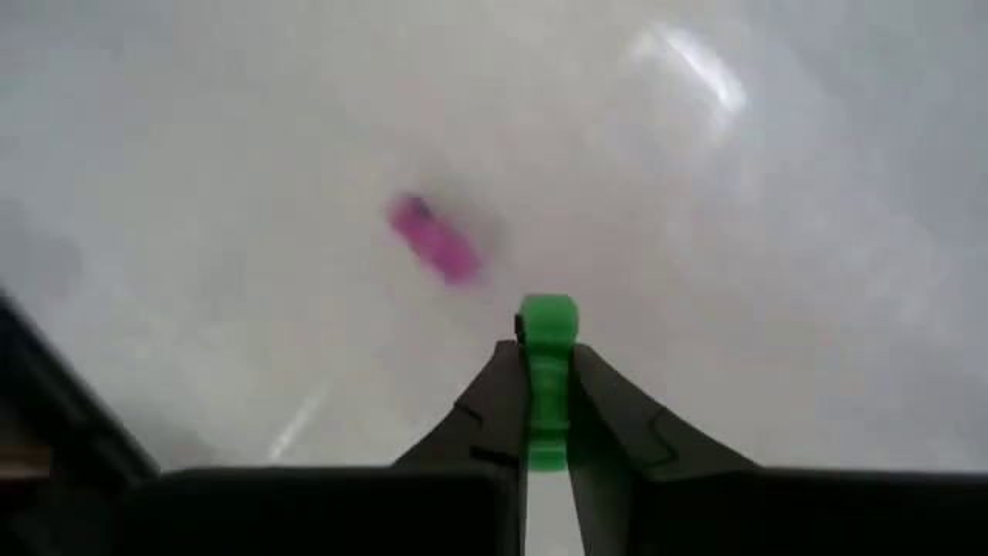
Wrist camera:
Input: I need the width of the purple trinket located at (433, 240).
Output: 0.6 inches
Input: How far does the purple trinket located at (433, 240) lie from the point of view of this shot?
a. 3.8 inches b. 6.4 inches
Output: b
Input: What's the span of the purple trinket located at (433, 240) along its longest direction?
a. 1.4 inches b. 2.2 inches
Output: a
